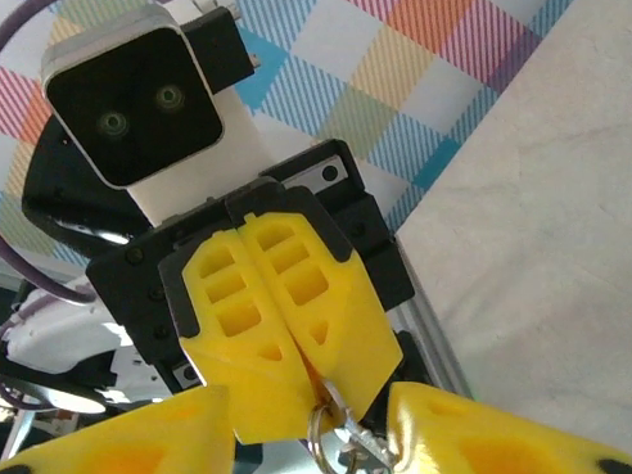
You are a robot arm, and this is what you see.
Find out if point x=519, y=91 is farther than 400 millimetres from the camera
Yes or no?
Yes
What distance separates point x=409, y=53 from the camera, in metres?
The depth is 0.652 metres.
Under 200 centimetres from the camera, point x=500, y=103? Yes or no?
Yes
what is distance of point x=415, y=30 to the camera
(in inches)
Looks like 25.0 inches.
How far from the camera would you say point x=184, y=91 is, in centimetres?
The camera is 15.2 centimetres from point x=184, y=91.
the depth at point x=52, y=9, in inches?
Point x=52, y=9 sits about 21.6 inches away.
